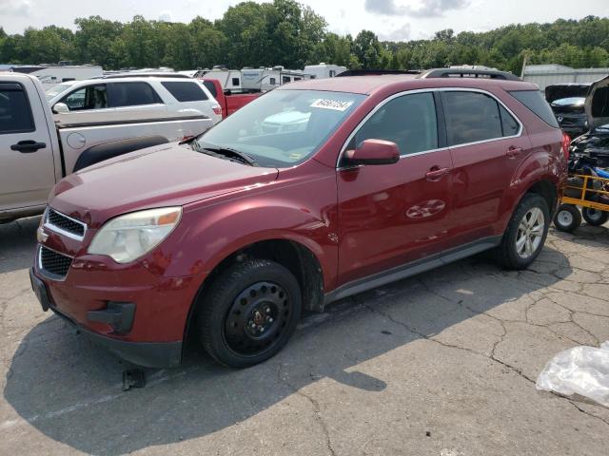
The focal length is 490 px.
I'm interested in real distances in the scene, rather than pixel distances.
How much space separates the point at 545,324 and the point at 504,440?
1.55m

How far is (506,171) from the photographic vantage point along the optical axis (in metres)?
4.34

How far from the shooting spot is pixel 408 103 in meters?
3.75

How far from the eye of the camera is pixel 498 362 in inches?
129

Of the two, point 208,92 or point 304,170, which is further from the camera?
point 208,92

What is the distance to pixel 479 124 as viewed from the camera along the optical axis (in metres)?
4.23

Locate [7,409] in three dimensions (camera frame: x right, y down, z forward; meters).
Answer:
(-1.65, 1.01, 2.73)

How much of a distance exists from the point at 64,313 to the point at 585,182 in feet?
19.0

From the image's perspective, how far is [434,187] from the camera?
3.78 metres

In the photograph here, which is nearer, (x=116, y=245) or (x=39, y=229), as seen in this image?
(x=116, y=245)

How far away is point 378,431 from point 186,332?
1.18 m

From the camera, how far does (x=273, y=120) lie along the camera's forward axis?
385cm

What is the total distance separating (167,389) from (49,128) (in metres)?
3.68

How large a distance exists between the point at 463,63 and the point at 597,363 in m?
63.6

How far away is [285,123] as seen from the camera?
12.3 feet

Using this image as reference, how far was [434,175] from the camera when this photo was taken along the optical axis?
12.3 feet

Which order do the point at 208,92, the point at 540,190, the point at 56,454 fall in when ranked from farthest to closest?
the point at 208,92, the point at 540,190, the point at 56,454

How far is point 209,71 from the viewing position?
29.8m

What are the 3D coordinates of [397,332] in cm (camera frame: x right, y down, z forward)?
(69, 77, 365)

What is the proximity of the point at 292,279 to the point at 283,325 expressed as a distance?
12.6 inches

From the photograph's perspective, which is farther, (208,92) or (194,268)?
(208,92)

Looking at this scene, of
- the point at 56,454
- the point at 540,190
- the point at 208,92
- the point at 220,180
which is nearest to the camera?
the point at 56,454

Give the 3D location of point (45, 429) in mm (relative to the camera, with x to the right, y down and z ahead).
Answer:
(-1355, 1057, 2578)
